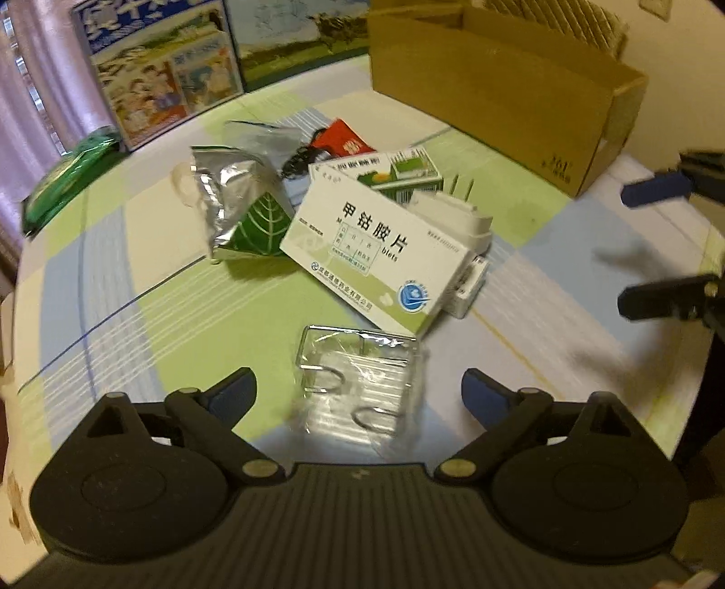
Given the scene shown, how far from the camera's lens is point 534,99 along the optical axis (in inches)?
10.16

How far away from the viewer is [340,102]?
43.3 cm

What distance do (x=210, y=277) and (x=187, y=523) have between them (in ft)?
0.838

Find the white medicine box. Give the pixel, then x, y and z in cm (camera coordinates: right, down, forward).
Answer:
(376, 258), at (1.0, -1.9, 21.0)

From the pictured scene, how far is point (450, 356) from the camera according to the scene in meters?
0.216

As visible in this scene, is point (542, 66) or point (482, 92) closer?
point (542, 66)

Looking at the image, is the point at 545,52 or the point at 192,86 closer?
the point at 545,52

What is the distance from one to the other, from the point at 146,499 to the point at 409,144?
0.389m

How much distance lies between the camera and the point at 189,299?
260 mm

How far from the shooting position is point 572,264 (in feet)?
0.823

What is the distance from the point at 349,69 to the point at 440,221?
46.1 centimetres

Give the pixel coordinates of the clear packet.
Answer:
(360, 385)

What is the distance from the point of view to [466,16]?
415mm

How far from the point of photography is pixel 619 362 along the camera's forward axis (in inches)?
7.74

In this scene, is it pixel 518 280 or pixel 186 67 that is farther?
pixel 186 67

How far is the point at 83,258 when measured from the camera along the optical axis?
29.9 centimetres

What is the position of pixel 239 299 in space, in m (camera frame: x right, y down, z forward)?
(-0.095, 0.007, 0.257)

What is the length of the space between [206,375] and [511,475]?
22.0cm

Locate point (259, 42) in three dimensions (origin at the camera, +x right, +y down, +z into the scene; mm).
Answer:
(-166, -408, 431)
